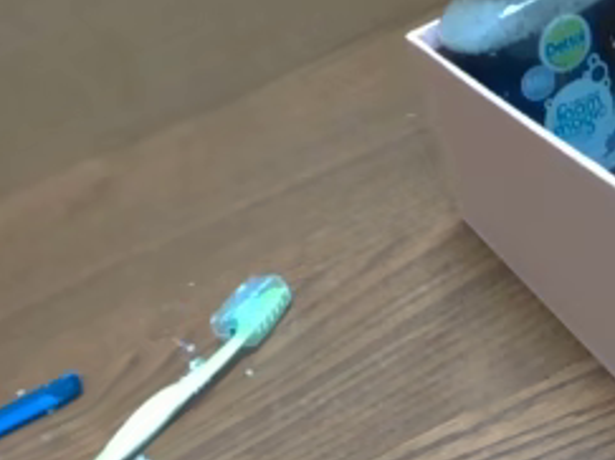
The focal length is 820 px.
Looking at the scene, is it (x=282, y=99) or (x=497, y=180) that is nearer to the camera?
(x=497, y=180)

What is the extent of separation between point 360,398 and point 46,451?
147 mm

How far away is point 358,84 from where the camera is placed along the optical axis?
1.837 ft

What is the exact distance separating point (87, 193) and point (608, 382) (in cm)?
38.4

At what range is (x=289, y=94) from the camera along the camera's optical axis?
58.6 centimetres

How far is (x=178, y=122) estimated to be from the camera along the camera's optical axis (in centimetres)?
61.3

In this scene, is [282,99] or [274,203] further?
[282,99]

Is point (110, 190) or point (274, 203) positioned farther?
point (110, 190)

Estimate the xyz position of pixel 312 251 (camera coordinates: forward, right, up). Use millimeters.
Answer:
(428, 2, -10)

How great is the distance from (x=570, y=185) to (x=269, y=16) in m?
0.387

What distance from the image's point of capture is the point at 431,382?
33.1 centimetres

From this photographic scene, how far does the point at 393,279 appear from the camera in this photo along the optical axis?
0.388m

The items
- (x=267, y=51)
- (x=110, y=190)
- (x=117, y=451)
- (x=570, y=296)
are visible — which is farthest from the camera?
(x=267, y=51)

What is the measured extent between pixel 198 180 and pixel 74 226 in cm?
8.7

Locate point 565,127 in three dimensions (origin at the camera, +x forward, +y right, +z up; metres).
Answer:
(0.332, 0.105, 0.042)

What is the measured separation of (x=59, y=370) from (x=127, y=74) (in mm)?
250

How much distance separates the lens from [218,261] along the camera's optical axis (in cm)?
44.9

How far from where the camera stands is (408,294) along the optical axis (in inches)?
14.81

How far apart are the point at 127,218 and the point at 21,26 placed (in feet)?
0.525

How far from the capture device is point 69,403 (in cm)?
39.9

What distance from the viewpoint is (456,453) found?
301mm

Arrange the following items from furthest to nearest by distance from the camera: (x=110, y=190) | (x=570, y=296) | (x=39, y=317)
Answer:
(x=110, y=190) → (x=39, y=317) → (x=570, y=296)

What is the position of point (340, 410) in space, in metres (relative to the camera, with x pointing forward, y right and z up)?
(0.336, 0.013, -0.071)
